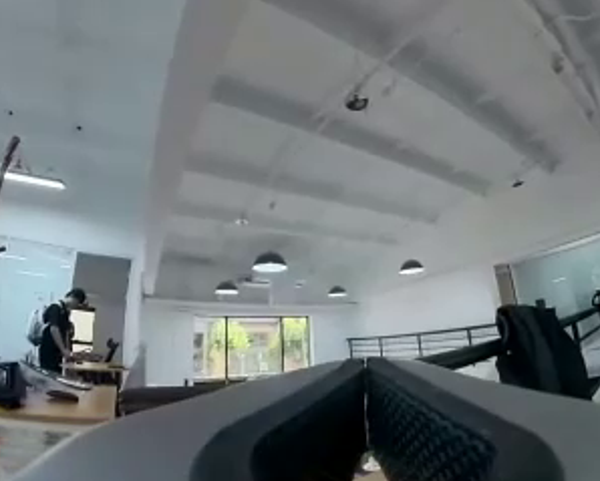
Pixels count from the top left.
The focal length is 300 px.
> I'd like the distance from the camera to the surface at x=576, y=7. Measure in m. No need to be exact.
About 1.52 m.
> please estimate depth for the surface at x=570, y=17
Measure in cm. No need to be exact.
About 159 cm.
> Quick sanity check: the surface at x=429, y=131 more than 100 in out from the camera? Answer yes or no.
Yes.
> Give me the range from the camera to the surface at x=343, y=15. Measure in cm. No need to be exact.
About 226 cm.
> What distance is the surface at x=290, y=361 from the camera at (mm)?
About 7076 mm.
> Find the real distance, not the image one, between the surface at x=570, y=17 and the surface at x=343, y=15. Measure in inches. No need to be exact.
About 82 in.
